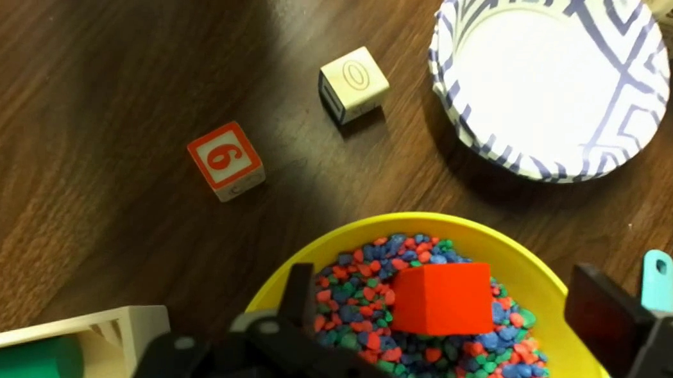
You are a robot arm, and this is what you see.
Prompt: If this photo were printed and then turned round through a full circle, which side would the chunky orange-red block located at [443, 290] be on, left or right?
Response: right

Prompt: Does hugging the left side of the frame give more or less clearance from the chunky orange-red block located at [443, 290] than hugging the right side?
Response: more

